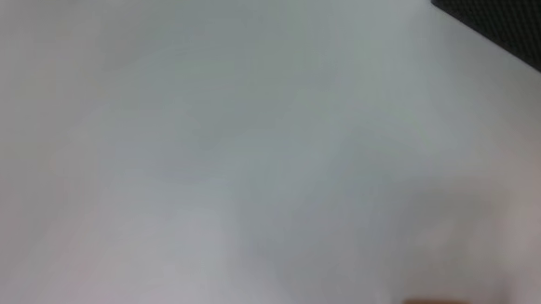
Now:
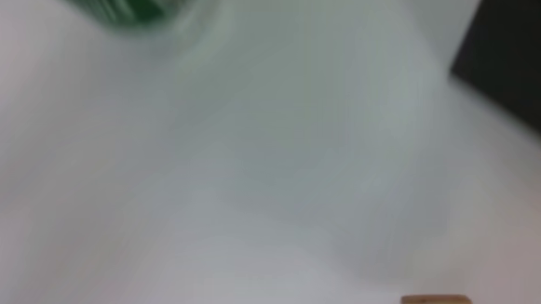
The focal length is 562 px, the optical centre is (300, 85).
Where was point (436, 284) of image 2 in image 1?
[419, 254]
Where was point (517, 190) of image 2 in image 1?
[513, 143]
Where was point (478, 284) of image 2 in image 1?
[468, 253]
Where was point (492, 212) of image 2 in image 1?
[484, 170]
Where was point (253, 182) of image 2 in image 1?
[206, 142]
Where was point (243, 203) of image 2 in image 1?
[194, 166]
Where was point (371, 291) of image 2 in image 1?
[344, 264]
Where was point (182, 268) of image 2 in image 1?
[124, 243]
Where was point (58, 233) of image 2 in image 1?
out of view
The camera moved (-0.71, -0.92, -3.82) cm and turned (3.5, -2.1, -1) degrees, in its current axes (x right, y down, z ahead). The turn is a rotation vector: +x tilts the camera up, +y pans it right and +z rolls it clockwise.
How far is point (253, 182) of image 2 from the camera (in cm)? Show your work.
Same point in image 1: (206, 142)
Lens distortion: small
Without the rotation = (206, 142) rotated by (-3.5, 2.1, 1) degrees = (225, 175)
Shift in x = 225 − 253 = -28 px
Pixels from centre = 225 − 300 = -75 px
Depth = (focal length × move right − pixels from centre × move ahead) / shift = (562 × (-0.71) − (-75) × (-3.82)) / (-28) = (-399.02 − 286.5) / (-28) = -685.52 / (-28) = 24.5 cm
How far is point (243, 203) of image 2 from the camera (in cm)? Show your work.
Same point in image 1: (194, 166)
Lens distortion: small
Without the rotation = (194, 166) rotated by (-3.5, 2.1, 1) degrees = (212, 199)
Shift in x = 212 − 243 = -31 px
Pixels from centre = 212 − 300 = -88 px
Depth = (focal length × move right − pixels from centre × move ahead) / shift = (562 × (-0.71) − (-88) × (-3.82)) / (-31) = (-399.02 − 336.16) / (-31) = -735.18 / (-31) = 23.7 cm
